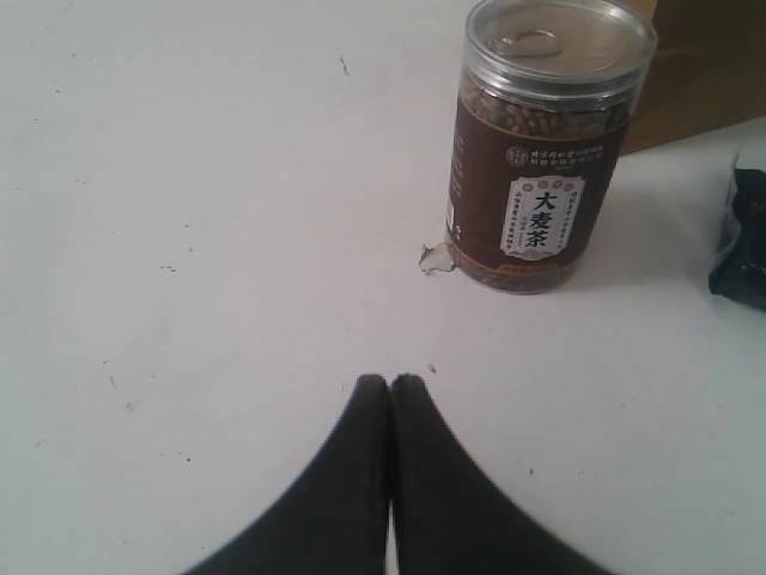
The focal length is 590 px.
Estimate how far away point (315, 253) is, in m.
0.321
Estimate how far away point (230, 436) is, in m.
0.245
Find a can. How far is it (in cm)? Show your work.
Pixel: (546, 143)
Opposite edges: (454, 125), (618, 156)
Span in pixels = sqrt((618 - 454)**2 + (156 - 125)**2) = 167 px
Actual span ~ 6.9 cm
Distance = focal length * actual span / span in pixels = 590 * 6.9 / 167 = 24.4 cm
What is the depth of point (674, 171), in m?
0.369
